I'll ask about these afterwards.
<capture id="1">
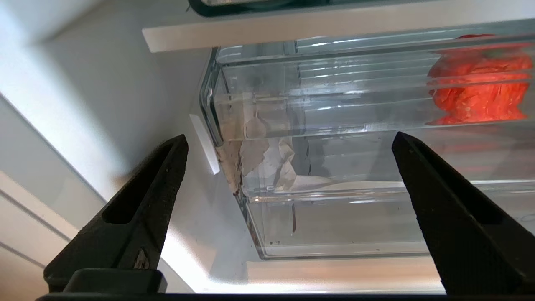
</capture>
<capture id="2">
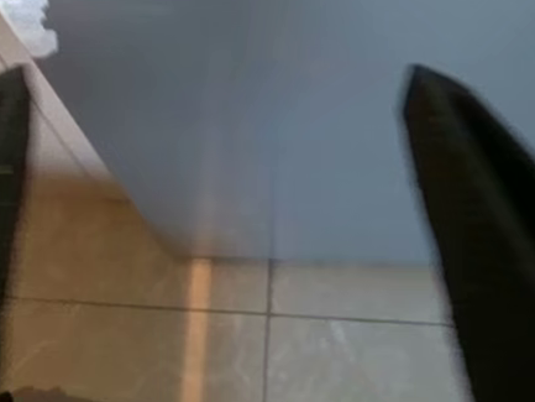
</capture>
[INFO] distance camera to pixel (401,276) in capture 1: 7.0 inches.
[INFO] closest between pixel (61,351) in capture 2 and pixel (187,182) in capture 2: Pixel (187,182) in capture 2.
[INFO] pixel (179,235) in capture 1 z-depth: 5.3 inches.
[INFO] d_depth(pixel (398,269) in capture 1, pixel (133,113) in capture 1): 3.1 inches.
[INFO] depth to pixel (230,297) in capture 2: 44.2 inches.
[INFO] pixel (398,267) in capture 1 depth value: 7.1 inches.
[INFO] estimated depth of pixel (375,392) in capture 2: 41.9 inches.
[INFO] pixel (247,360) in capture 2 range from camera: 43.0 inches.
